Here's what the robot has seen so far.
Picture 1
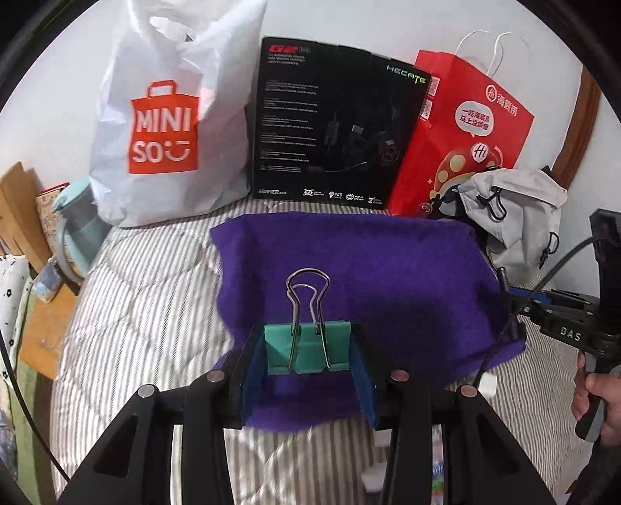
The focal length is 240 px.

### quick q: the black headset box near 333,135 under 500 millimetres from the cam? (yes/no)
Yes.

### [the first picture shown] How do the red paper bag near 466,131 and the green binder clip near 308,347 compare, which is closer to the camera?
That's the green binder clip.

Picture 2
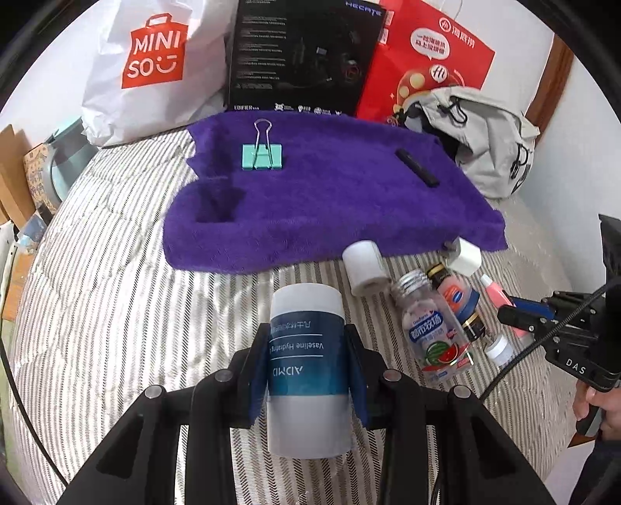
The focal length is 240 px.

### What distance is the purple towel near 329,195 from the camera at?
I'd estimate 224 millimetres.

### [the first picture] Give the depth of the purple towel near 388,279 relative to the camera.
Roughly 267 millimetres from the viewpoint.

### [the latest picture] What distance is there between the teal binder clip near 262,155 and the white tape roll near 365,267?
The distance is about 159 millimetres.

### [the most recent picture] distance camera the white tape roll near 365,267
157 millimetres from the camera.

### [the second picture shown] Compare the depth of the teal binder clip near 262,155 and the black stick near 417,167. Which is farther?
The black stick sits farther back.

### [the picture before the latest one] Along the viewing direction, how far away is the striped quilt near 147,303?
Roughly 213 millimetres.

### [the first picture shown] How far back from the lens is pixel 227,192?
Maybe 299 millimetres.

